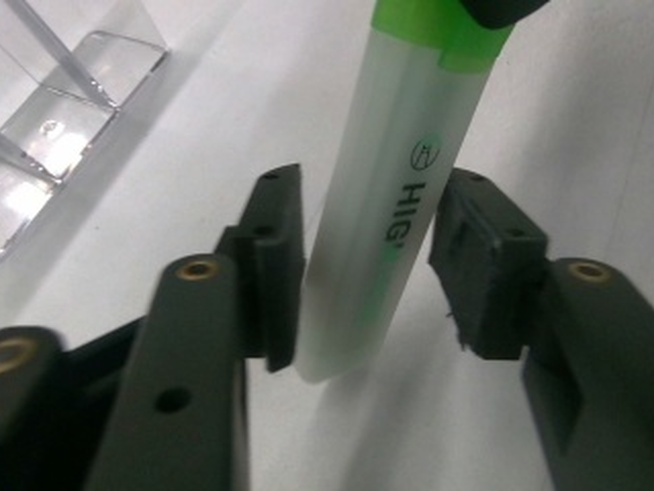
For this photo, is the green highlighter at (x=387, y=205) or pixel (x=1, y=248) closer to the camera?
the green highlighter at (x=387, y=205)
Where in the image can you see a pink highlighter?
no pink highlighter in view
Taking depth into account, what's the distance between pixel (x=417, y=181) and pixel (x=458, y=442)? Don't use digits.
eight centimetres
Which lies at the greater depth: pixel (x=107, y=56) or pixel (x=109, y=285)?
pixel (x=107, y=56)
